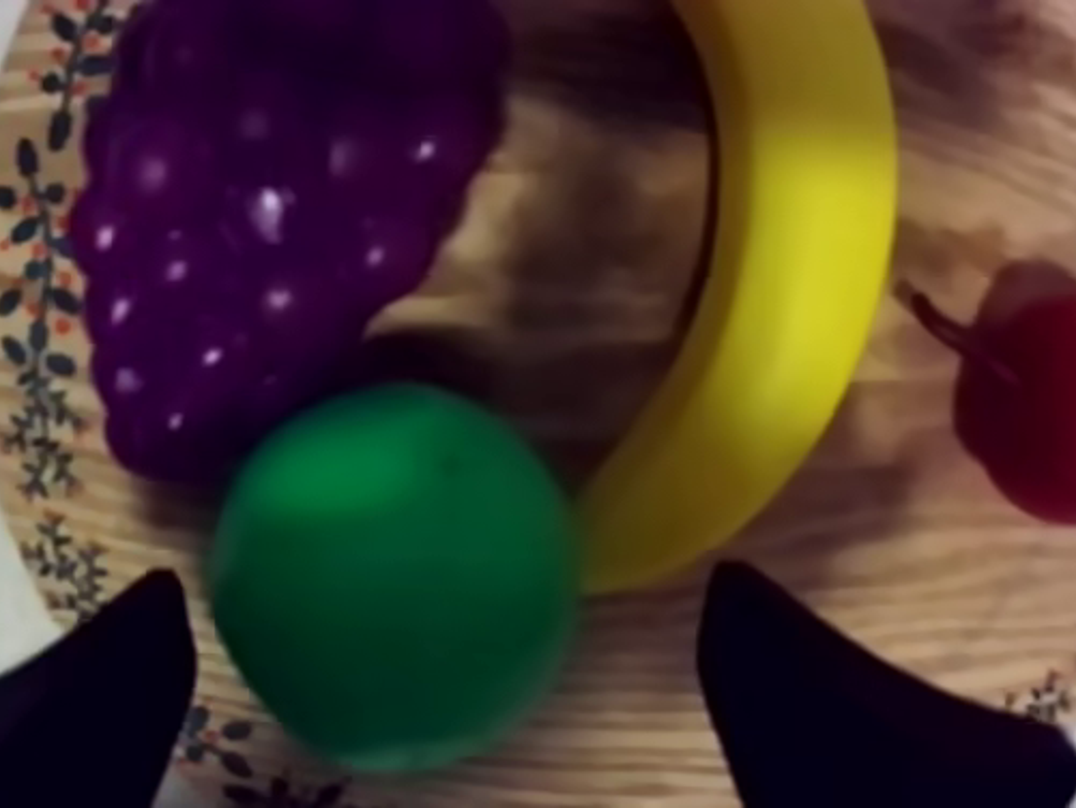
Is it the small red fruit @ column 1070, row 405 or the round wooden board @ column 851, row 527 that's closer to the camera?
small red fruit
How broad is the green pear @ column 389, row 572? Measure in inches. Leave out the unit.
2.2
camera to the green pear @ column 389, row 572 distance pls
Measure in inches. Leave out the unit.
4.4
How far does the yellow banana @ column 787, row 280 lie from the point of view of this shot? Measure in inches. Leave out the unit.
4.8
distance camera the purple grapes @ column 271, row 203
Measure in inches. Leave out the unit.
4.5
